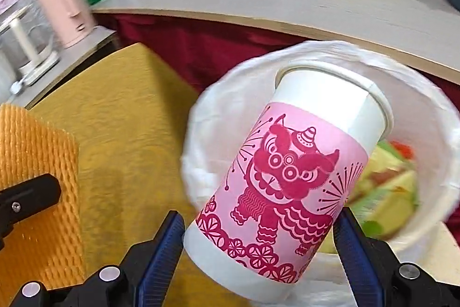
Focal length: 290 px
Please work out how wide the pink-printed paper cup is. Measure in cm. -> 4.3
